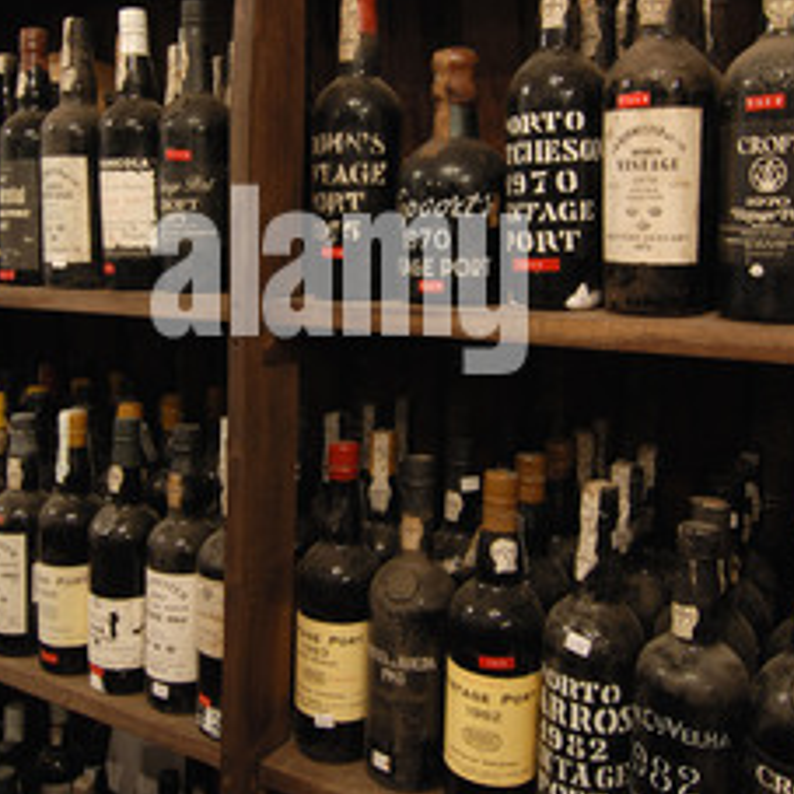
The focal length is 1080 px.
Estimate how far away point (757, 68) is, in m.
0.769
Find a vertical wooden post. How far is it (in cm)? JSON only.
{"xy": [264, 351], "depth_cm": 91.7}
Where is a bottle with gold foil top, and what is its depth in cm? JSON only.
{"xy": [781, 141], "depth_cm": 75.4}
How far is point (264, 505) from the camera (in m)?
0.930
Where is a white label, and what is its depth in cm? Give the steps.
Pixel: (652, 187)
Edges: (652, 110), (652, 264)
Apparent size = 264 - 110 = 154 px
Physical size ≈ 11.4 cm
Distance = focal length * physical size / apparent size = 1080 * 11.4 / 154 = 79.9 cm
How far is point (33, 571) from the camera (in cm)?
116.3
